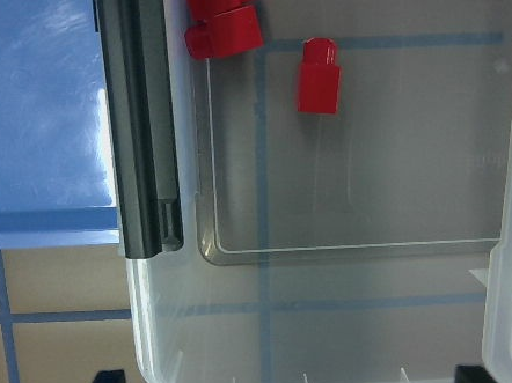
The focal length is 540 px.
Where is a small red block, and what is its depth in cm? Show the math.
Pixel: (231, 34)
Opposite edges: (188, 46), (259, 24)
Size in the image = √((259 - 188)² + (46 - 24)²) = 74 px
Actual size ≈ 5.8 cm
Distance from the camera = focal length · actual size / size in the image = 540 · 5.8 / 74 = 42.3 cm
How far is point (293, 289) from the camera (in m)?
0.508
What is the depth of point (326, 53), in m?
0.428
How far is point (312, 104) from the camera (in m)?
0.432
